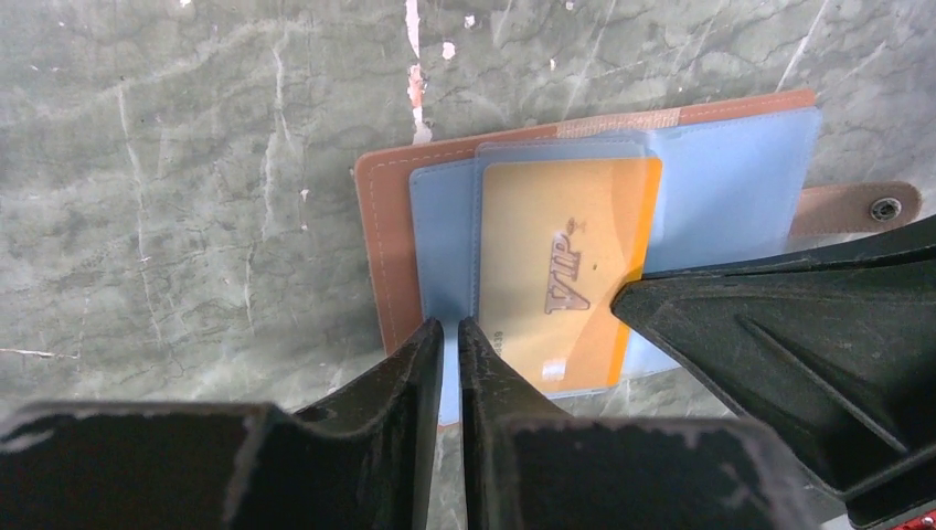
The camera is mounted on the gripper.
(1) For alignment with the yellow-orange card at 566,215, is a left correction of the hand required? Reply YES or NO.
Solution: NO.
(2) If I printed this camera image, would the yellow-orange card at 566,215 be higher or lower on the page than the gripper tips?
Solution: Higher.
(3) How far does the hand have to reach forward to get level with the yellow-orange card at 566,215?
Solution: Approx. 22 mm.
